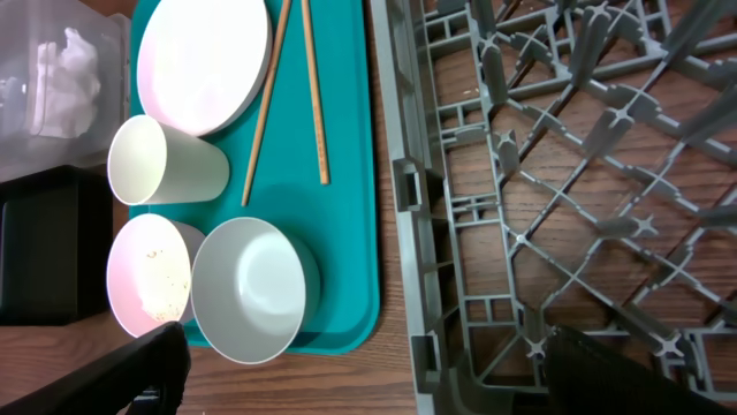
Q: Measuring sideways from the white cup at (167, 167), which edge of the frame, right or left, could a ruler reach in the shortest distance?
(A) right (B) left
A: B
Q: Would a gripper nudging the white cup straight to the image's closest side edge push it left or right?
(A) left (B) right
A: A
